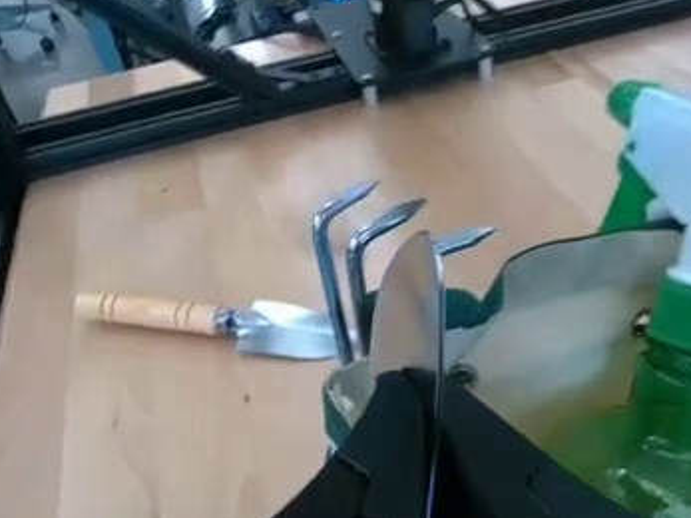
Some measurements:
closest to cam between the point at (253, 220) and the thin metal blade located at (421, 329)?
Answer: thin metal blade located at (421, 329)
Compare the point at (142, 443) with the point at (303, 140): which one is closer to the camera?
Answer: point at (142, 443)
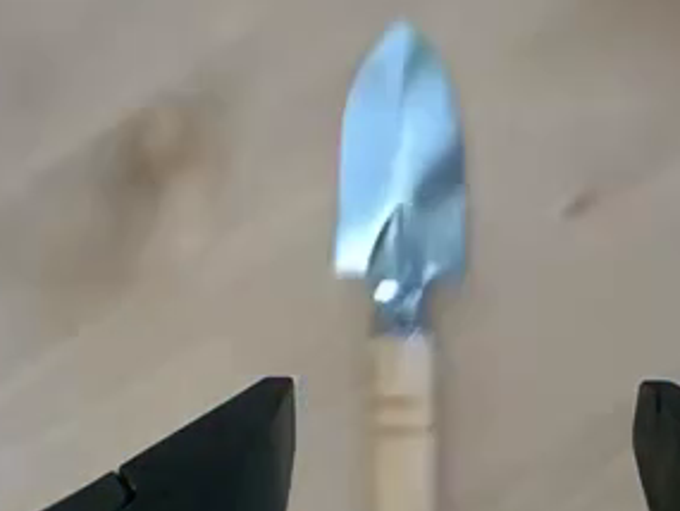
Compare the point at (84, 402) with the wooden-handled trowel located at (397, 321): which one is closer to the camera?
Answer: wooden-handled trowel located at (397, 321)
